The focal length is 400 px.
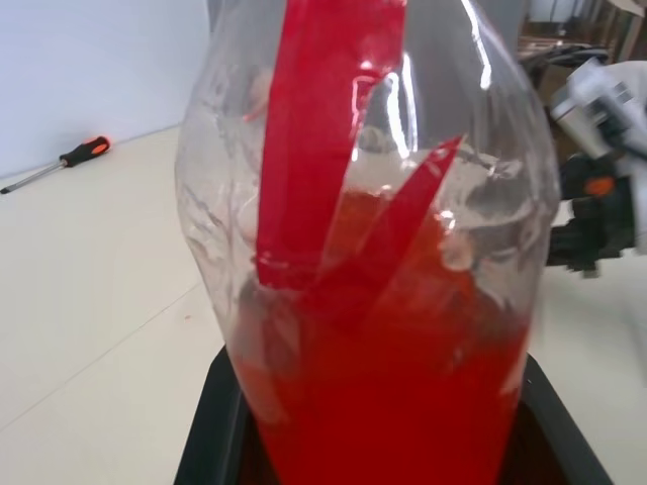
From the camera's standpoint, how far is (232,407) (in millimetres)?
65

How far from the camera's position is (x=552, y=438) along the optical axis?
62mm

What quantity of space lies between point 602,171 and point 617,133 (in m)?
0.022

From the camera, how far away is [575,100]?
0.221 meters

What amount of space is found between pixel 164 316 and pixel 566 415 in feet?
0.946

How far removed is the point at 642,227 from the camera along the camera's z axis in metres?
0.225

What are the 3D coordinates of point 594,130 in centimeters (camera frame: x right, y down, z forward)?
(15.7, -6.6, 22.6)

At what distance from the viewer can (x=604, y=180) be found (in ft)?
0.767

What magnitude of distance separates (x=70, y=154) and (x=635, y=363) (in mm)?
682

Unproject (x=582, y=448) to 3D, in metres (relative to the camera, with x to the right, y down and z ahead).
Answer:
(0.040, 0.032, 0.061)

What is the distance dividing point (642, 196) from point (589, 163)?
0.109ft

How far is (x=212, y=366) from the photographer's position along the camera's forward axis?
7.1 cm

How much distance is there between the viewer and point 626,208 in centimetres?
22.9

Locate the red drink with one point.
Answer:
(404, 405)

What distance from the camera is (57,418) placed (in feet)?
0.743
